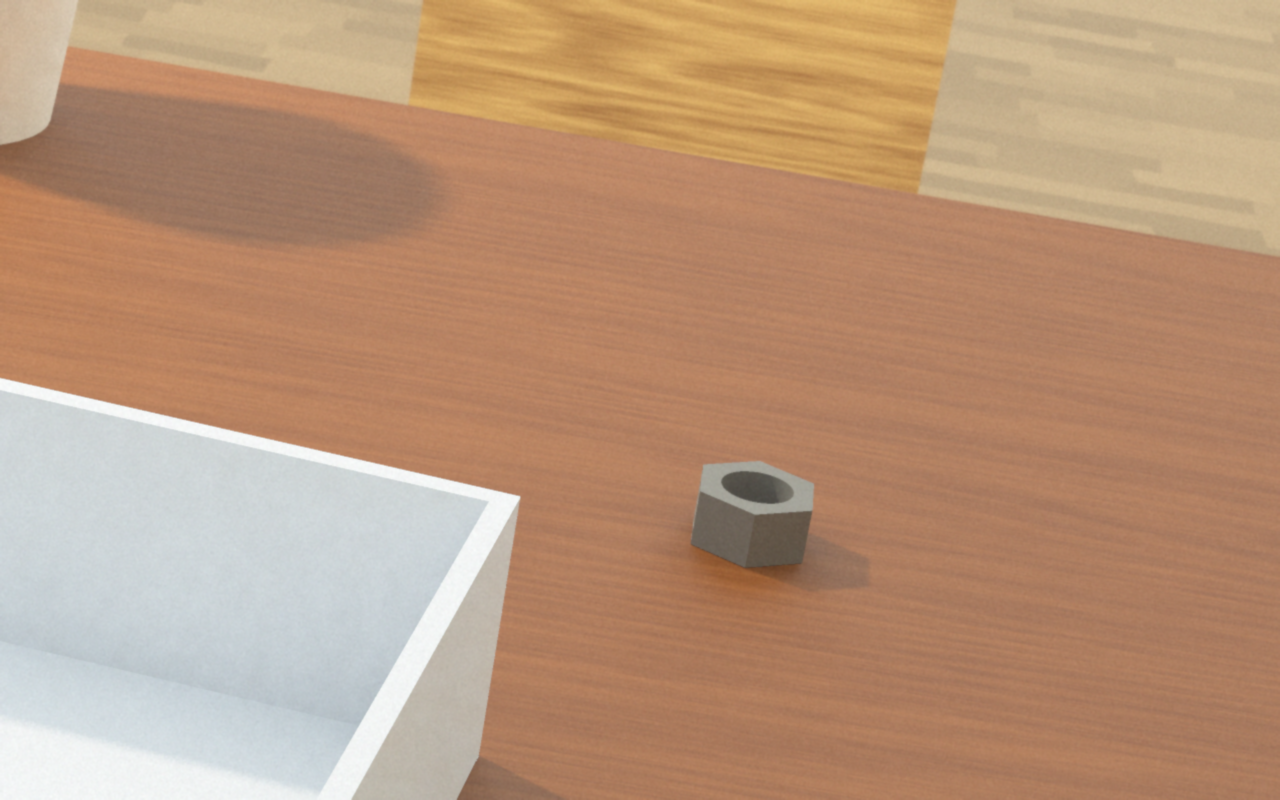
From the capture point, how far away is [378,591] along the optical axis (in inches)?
26.65

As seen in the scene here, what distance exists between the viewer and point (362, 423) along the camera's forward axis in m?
0.827

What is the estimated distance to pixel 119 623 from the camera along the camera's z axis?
690 millimetres

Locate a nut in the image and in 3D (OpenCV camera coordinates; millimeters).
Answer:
[752,514], at (25, 26, 783)

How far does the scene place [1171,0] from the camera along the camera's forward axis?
424.9cm

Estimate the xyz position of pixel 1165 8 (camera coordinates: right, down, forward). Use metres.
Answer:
(0.630, -0.469, 4.212)

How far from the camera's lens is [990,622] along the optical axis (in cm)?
78.3

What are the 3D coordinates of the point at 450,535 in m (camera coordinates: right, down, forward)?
(-0.036, 0.026, 0.670)

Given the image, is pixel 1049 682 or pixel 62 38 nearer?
pixel 1049 682

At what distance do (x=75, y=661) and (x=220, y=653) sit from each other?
1.18 inches

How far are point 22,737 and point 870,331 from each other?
1.090 feet

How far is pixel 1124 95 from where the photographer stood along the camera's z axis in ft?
12.672

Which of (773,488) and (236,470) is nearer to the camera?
(236,470)

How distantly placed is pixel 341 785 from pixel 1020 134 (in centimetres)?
316.7

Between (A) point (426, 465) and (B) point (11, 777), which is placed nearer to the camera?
(B) point (11, 777)

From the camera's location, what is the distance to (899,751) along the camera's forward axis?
721 millimetres

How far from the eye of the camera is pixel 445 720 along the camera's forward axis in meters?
0.638

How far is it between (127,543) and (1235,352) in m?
0.384
